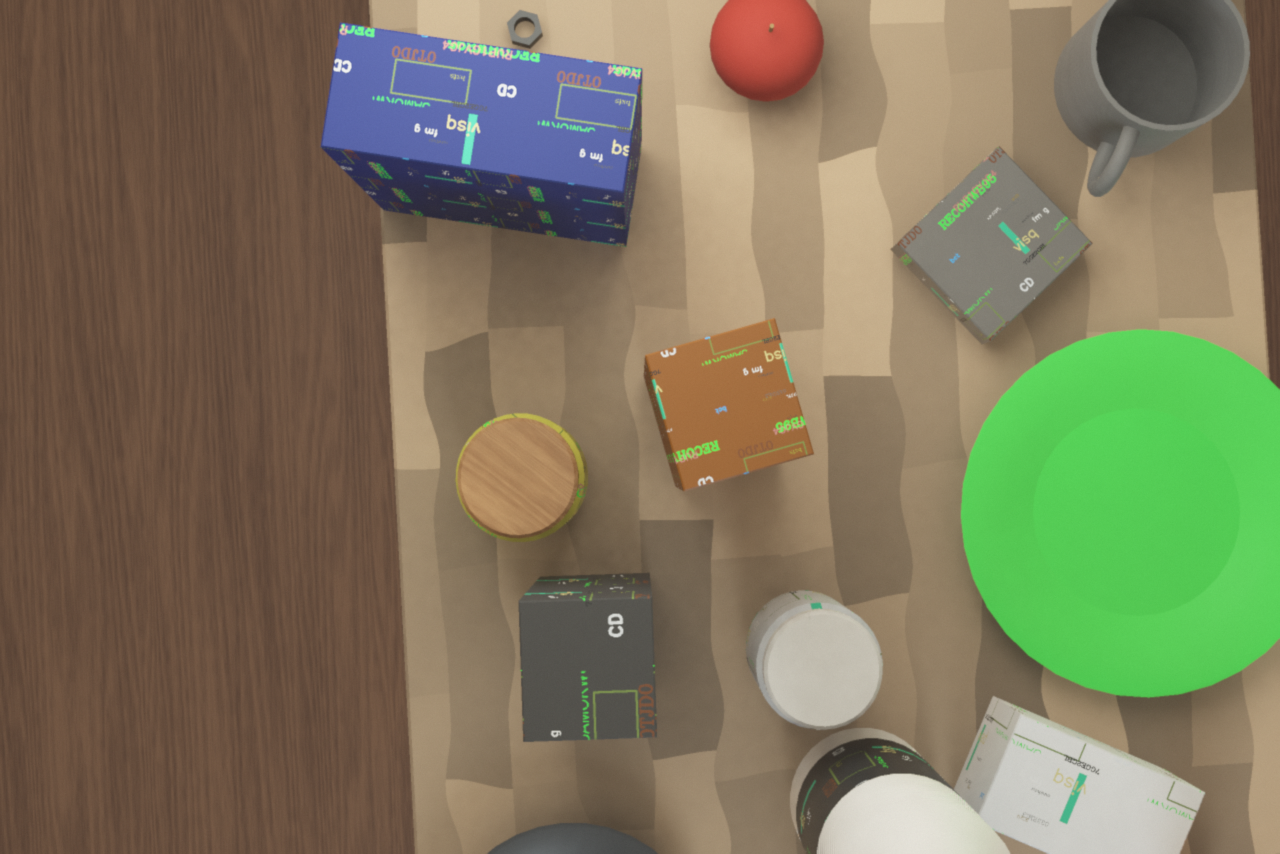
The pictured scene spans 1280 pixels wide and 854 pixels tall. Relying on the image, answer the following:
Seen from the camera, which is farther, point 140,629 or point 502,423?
point 140,629

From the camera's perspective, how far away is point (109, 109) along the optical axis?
5.531 ft

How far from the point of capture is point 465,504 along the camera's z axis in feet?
3.094

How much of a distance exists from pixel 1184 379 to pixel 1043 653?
18.5 cm

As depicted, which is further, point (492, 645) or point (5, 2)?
point (5, 2)

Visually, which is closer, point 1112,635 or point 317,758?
point 1112,635

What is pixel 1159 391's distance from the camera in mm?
1036

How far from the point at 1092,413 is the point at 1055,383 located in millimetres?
32

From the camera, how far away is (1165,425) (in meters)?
1.039

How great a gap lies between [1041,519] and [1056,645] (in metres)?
0.076

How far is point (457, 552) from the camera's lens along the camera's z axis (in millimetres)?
1041

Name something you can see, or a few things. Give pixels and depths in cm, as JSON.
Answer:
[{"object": "box", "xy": [1071, 789], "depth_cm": 96.2}]

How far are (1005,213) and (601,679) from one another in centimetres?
38.2

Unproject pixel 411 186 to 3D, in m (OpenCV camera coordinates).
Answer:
(-0.123, -0.129, 0.925)

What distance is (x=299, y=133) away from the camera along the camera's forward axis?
168.6 centimetres

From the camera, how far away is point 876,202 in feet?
3.433

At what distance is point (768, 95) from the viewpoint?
3.308 ft

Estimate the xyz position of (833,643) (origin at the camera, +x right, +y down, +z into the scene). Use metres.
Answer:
(0.104, 0.116, 0.922)
